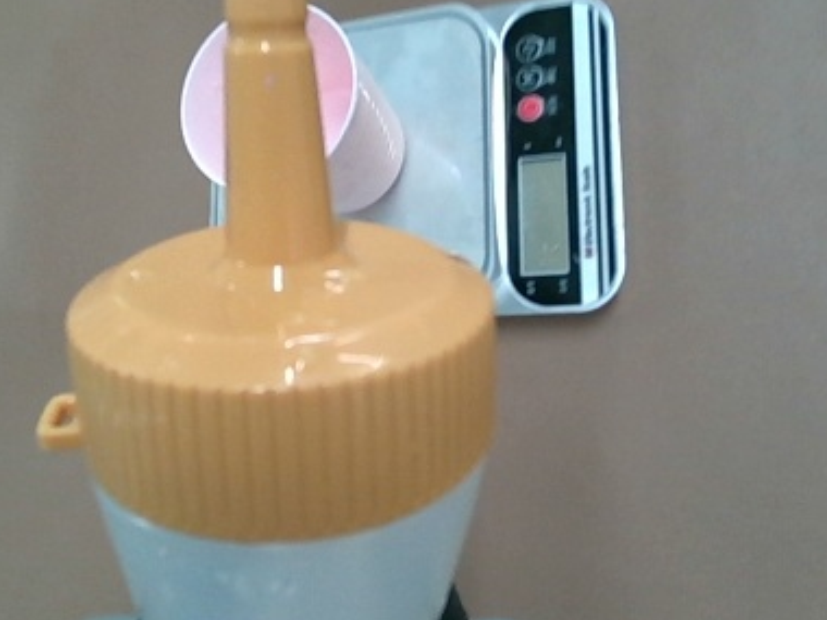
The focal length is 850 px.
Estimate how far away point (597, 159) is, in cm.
37.5
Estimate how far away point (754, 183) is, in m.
0.369
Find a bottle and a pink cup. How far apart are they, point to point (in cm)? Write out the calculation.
Bottle: at (279, 410), depth ≈ 8.1 cm
Pink cup: at (362, 131), depth ≈ 32.7 cm
Offset in the image plane ≈ 7.0 cm
Depth offset = 32.7 − 8.1 = 24.6 cm
Distance = √(offset in the image plane² + depth offset²) = √(7.0² + 24.6²) = 25.6 cm
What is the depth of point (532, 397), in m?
0.392
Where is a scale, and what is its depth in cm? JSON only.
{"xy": [501, 90], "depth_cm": 39.3}
